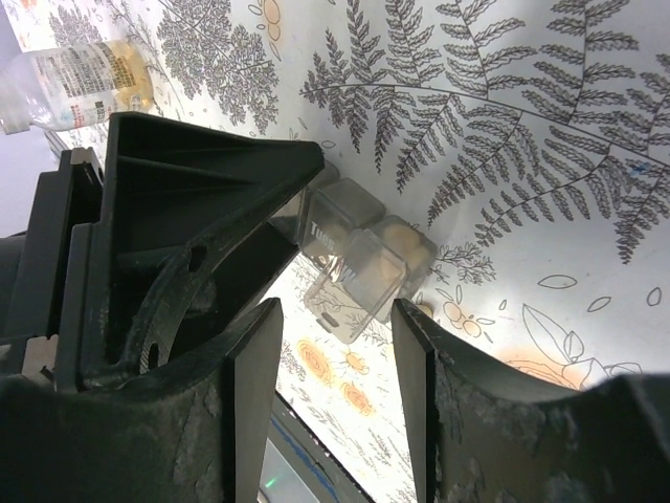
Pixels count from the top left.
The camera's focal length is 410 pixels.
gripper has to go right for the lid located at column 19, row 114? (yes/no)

no

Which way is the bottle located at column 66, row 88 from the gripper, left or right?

left

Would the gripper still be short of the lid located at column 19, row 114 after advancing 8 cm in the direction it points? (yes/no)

yes

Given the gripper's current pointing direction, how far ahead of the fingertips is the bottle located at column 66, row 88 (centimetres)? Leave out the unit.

17.1

